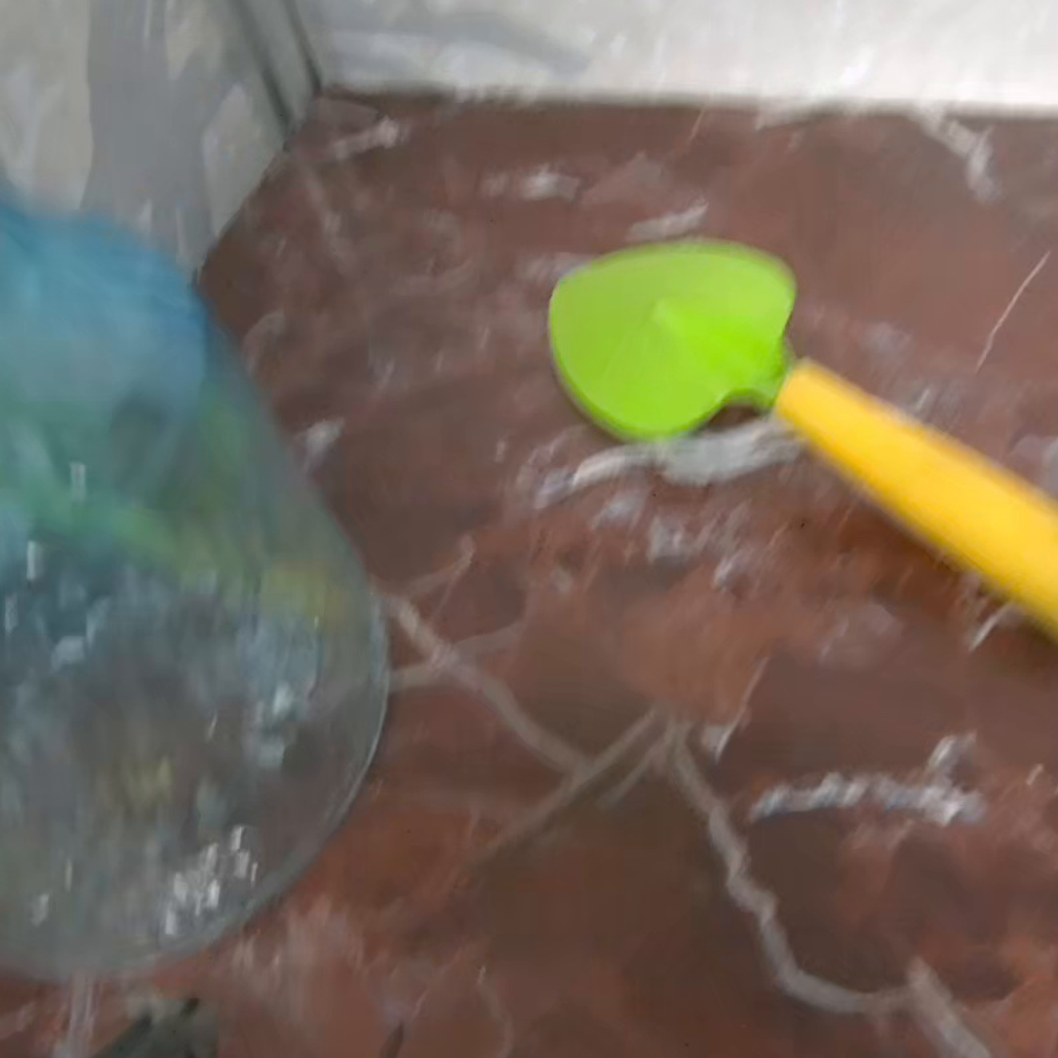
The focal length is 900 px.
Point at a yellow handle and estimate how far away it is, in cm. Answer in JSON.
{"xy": [1053, 564], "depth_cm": 22.3}
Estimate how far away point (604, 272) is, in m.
0.318
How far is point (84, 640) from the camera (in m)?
0.152
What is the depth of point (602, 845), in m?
0.217
